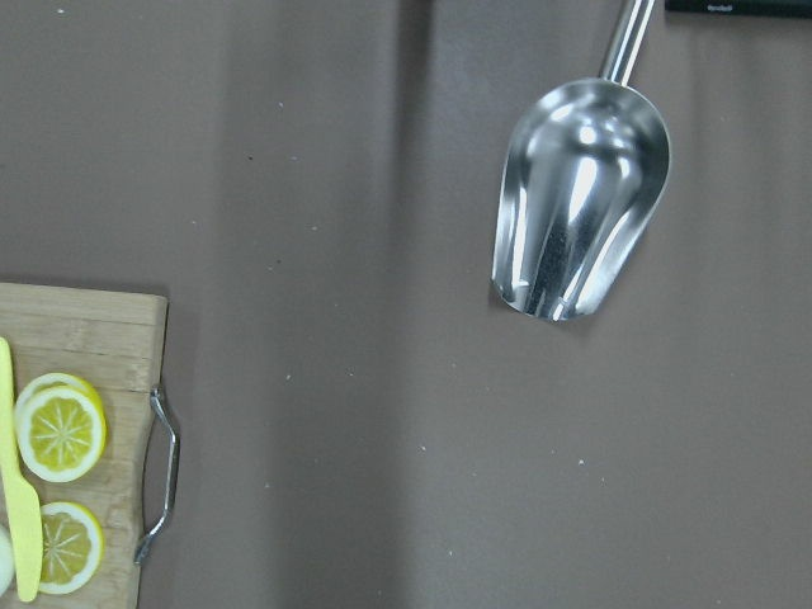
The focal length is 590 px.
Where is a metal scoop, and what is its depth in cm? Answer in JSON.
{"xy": [588, 161], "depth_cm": 37.0}
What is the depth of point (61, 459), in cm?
37.2
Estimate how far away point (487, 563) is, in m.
0.382
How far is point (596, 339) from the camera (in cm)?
38.8
